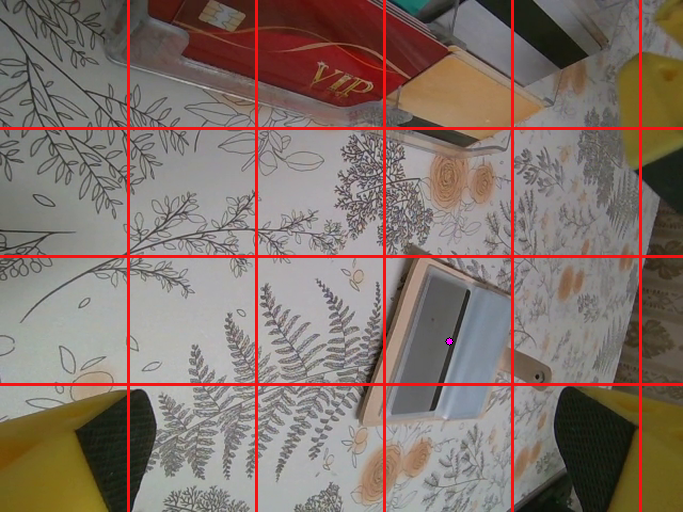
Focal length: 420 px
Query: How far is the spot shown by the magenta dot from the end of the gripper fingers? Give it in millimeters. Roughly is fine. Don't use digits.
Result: One hundred ninety-four millimetres.
